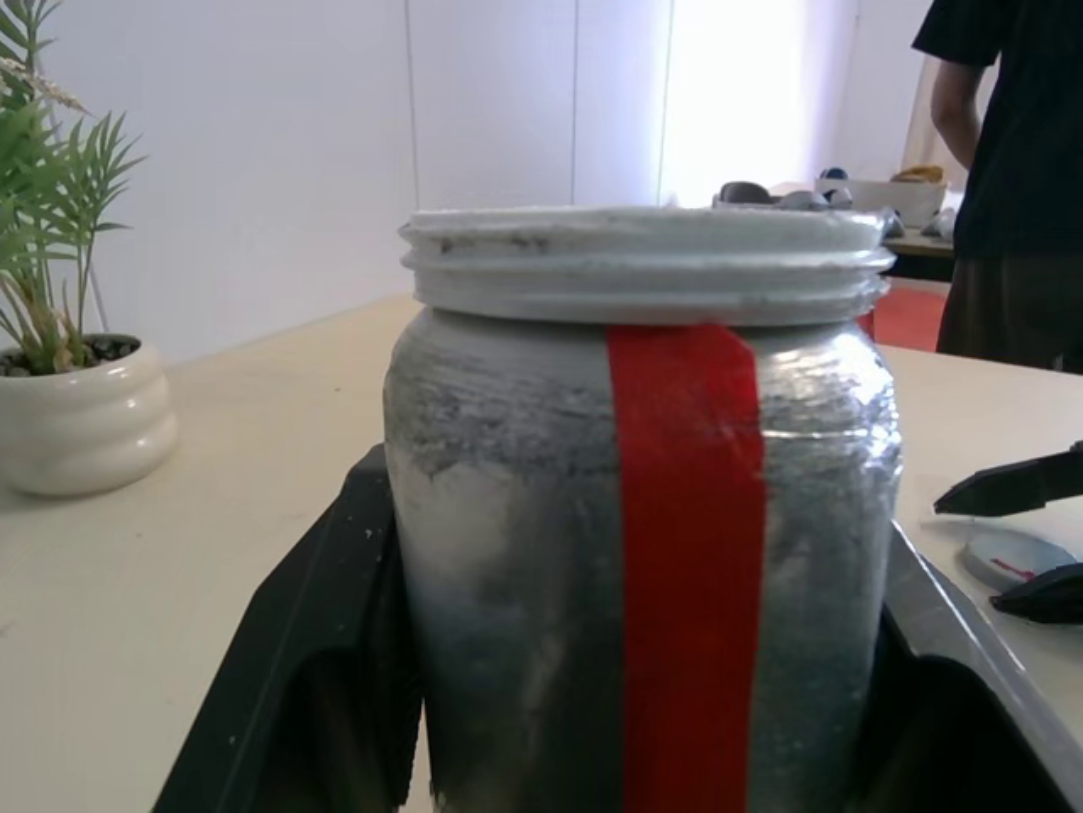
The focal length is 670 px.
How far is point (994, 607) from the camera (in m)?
0.30
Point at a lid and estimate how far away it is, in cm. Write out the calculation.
Location: (611, 278)
Opposite edges: (405, 265), (890, 265)
Size in the image = 890 - 405 = 485 px
Actual size ~ 4.5 cm
Depth = focal length * actual size / size in the image = 670 * 4.5 / 485 = 6.2 cm
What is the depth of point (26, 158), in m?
0.34
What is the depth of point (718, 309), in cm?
5.8
